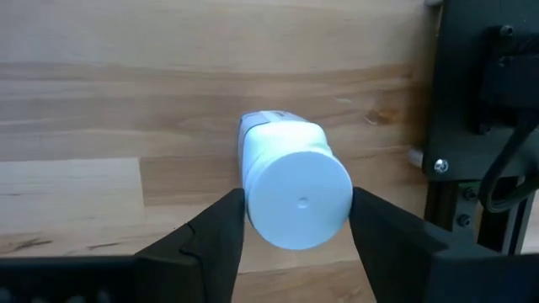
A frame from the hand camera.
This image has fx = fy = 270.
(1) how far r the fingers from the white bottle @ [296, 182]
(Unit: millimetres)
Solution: 19 mm.
